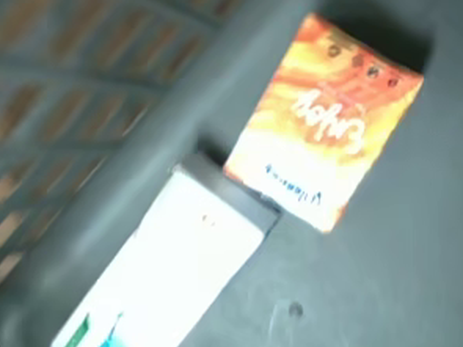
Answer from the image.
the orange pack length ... 72mm
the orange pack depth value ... 196mm
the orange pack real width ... 50mm
